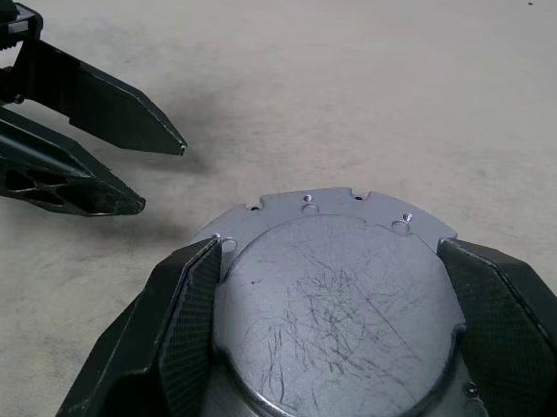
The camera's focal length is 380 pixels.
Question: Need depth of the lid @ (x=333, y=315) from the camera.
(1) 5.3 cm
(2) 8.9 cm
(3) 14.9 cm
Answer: 2

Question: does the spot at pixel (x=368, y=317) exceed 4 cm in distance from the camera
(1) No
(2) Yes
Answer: 2

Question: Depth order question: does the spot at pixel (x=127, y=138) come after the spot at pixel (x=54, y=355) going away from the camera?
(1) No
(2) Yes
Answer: 2

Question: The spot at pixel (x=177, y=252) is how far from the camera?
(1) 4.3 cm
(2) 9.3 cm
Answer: 2

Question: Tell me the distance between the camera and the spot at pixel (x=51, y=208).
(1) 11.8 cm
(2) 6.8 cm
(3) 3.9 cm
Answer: 1

